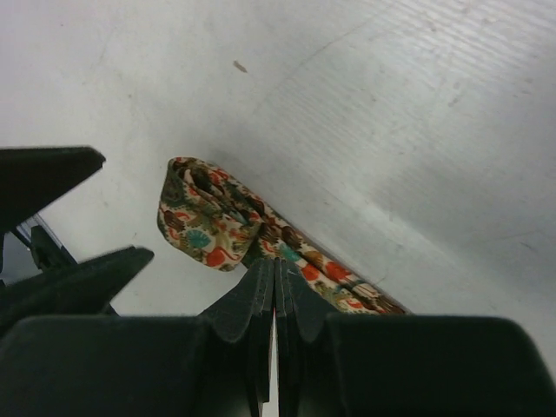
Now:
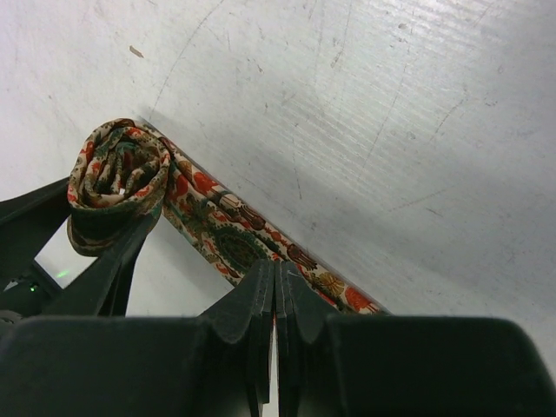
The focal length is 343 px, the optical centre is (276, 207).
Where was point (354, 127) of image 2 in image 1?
[461, 162]
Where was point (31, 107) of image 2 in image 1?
[106, 103]
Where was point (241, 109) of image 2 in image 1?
[344, 132]
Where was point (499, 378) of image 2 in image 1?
on the gripper
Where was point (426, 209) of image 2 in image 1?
[522, 244]
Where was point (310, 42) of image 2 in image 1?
[431, 82]
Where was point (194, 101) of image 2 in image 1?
[294, 118]
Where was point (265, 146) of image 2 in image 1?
[362, 169]
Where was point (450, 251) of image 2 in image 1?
[540, 285]
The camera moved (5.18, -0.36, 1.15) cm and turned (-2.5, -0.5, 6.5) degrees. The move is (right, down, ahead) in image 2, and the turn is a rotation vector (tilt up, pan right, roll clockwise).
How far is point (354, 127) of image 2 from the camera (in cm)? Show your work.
Match in image 1: (461, 162)
Lens distortion: small
Corrected for the turn = (461, 162) rotated by (2.5, 0.5, -6.5) degrees = (459, 125)
Disparity in x = 459 - 354 = 105 px
Pixels from centre = 459 - 276 = 183 px
Depth = (focal length * move right - pixels from centre * move ahead) / disparity = (343 * 5.18 - 183 * 1.15) / 105 = (1776.74 - 210.45) / 105 = 1566.29 / 105 = 14.9 cm
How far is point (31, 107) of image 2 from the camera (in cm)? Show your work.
Match in image 1: (106, 103)
Lens distortion: small
Corrected for the turn = (106, 103) rotated by (2.5, 0.5, -6.5) degrees = (96, 107)
Disparity in x = 96 - 31 = 65 px
Pixels from centre = 96 - 276 = -180 px
Depth = (focal length * move right - pixels from centre * move ahead) / disparity = (343 * 5.18 - (-180) * 1.15) / 65 = (1776.74 - (-207)) / 65 = 1983.74 / 65 = 30.5 cm
